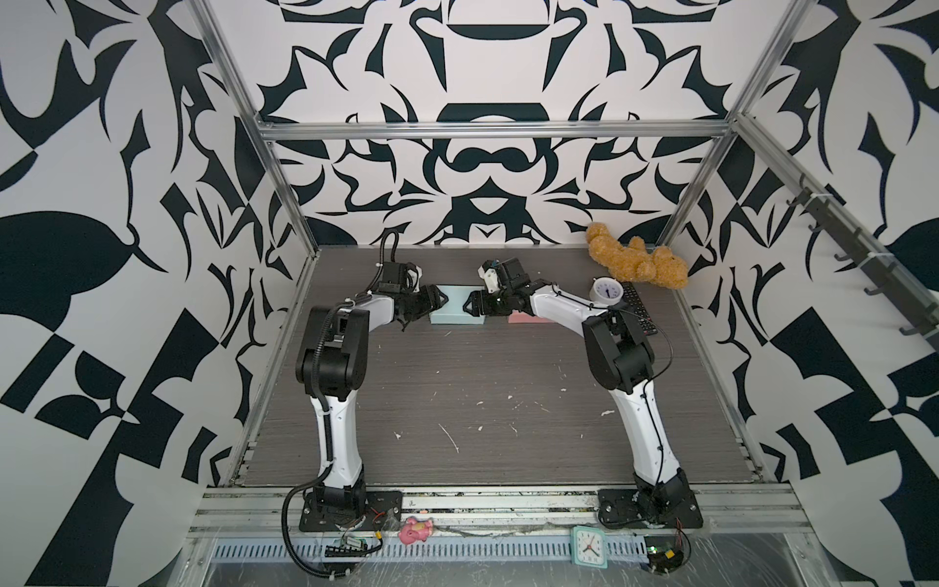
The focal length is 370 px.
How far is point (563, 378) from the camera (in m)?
0.95
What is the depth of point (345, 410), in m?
0.59
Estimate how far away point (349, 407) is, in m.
0.61
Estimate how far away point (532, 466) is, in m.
0.81
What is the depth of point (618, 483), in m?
0.80
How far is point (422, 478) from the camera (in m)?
0.80
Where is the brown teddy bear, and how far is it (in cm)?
(633, 261), 108.8 cm
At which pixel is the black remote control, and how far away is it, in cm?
(645, 326), 103.6 cm
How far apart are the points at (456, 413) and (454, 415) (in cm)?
0.8
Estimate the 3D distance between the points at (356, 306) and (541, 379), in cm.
52.2
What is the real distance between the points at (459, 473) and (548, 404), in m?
0.27
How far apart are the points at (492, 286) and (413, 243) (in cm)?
42.1
